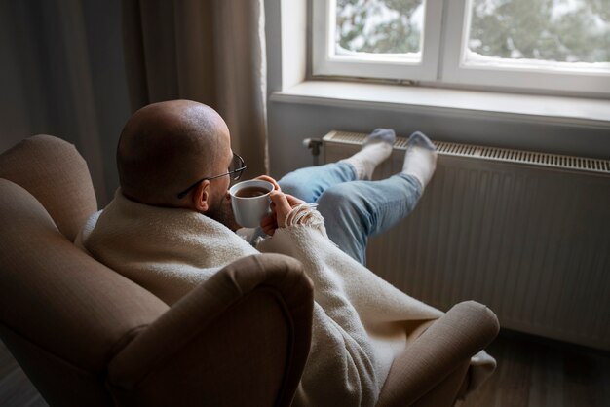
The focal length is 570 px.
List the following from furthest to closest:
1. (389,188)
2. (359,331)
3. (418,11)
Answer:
(418,11) > (389,188) > (359,331)

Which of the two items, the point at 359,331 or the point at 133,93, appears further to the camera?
the point at 133,93

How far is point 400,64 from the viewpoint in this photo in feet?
6.56

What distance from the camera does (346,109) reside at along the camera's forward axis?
6.22ft

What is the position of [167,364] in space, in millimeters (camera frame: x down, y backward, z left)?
(183, -644, 157)

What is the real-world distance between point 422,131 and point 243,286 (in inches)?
52.0

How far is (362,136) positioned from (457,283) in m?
0.57

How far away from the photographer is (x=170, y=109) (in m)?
0.92

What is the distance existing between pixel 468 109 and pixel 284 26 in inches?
26.3

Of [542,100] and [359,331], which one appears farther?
[542,100]

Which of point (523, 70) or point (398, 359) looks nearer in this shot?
point (398, 359)

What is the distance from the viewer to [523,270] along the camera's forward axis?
1763 mm

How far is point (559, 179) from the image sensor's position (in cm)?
161

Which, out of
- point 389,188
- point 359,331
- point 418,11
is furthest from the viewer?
point 418,11

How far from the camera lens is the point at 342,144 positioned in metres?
1.83

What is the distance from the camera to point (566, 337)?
1.80 meters

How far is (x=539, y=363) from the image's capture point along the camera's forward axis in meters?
1.85

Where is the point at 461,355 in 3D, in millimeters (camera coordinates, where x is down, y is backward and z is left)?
(276, -1025, -283)

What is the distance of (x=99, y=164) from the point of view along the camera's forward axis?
2.26m

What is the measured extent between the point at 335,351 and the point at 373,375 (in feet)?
0.44

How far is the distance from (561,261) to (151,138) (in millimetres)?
1329

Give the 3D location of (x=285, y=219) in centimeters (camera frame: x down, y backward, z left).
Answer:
(3, -109, 4)

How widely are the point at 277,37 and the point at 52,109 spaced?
3.22 ft
